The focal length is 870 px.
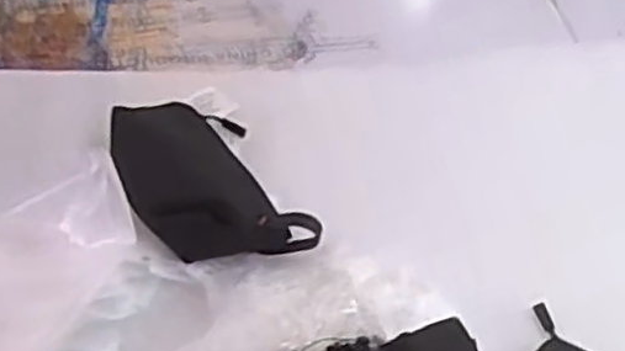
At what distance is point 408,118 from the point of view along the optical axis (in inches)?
29.69

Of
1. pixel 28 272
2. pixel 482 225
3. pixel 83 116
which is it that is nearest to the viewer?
pixel 28 272

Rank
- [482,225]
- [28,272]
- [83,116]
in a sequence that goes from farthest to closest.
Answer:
[83,116]
[482,225]
[28,272]

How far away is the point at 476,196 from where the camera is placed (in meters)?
0.718

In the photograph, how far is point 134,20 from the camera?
0.895 metres

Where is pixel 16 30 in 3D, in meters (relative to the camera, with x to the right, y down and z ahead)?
(-0.289, -0.142, 0.873)

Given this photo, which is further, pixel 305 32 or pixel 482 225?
pixel 305 32

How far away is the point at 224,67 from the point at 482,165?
0.903ft

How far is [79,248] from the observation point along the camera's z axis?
2.015ft

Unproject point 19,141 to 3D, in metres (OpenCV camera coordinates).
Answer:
(-0.290, -0.034, 0.880)

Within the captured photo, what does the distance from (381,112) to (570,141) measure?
16.3 cm

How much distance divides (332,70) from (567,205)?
10.21 inches

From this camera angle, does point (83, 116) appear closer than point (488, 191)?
No

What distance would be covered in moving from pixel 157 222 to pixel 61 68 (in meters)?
0.264

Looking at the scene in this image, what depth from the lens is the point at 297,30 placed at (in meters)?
0.893

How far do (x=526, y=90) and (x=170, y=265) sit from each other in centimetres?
33.5

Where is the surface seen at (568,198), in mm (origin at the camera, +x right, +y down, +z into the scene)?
(215, 19, 718)

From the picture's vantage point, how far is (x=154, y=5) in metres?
0.920

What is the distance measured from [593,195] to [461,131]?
0.123m

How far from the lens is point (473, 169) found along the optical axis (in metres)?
0.724

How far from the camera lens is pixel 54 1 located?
0.912 metres

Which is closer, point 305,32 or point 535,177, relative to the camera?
point 535,177

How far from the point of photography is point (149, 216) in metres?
0.641
